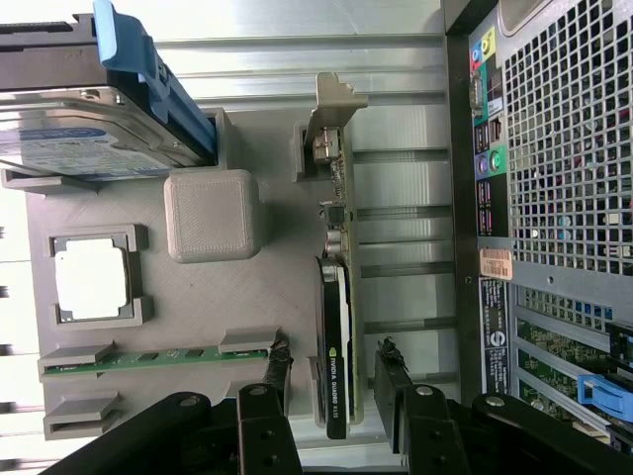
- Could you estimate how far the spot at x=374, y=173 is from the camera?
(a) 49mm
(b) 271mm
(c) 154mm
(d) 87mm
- (b)
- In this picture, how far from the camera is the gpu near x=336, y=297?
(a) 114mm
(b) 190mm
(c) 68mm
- (b)
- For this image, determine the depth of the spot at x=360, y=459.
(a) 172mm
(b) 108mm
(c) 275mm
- (c)
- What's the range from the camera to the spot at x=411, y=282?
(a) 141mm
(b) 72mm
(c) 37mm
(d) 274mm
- (d)
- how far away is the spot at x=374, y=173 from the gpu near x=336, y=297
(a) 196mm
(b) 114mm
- (b)
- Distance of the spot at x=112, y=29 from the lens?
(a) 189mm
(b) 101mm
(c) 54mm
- (b)
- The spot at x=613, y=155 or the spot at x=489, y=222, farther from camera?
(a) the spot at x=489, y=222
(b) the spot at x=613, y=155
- (a)
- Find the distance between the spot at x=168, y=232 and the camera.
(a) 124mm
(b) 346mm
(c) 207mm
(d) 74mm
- (a)
